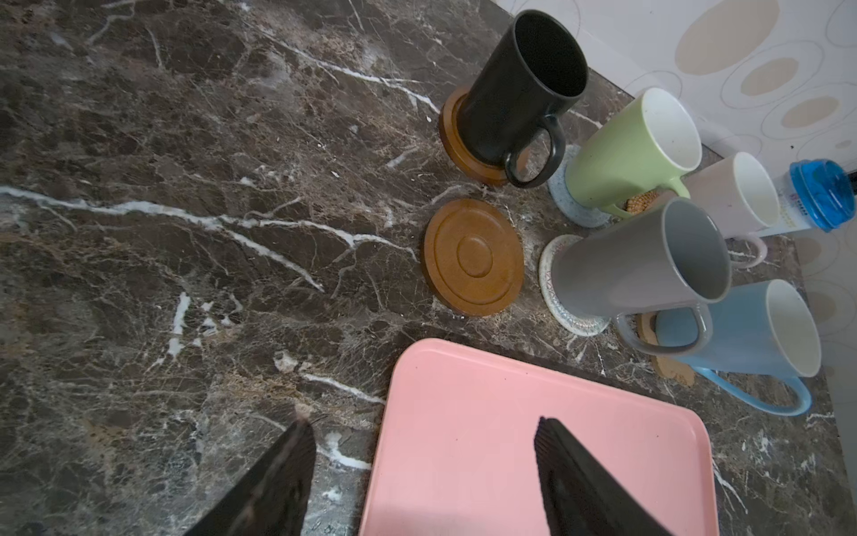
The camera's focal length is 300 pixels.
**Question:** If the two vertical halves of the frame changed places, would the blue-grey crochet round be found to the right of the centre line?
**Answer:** no

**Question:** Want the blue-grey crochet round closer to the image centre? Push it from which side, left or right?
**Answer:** right

